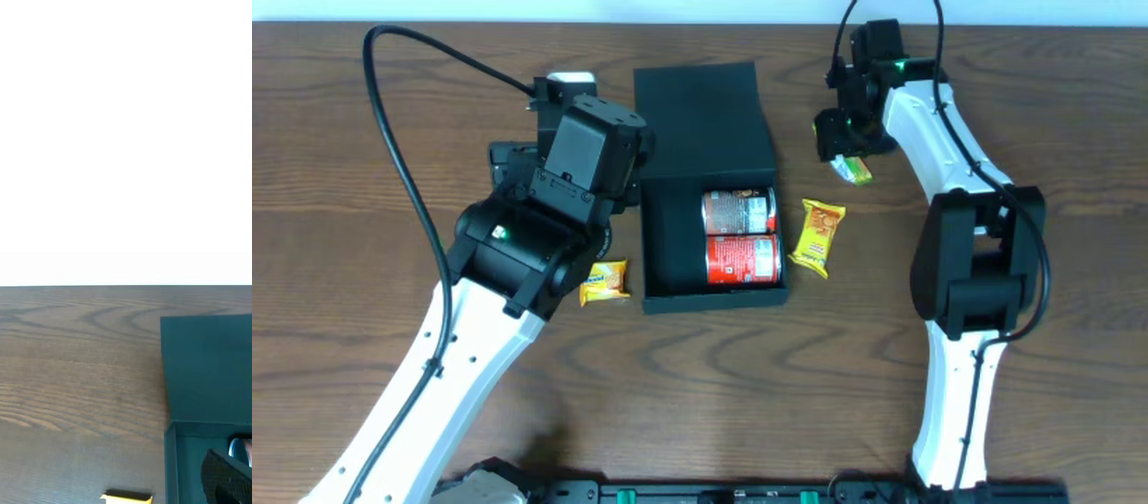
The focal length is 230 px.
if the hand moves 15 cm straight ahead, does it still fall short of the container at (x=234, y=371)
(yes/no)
Yes.
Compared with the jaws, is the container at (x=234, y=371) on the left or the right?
Right.
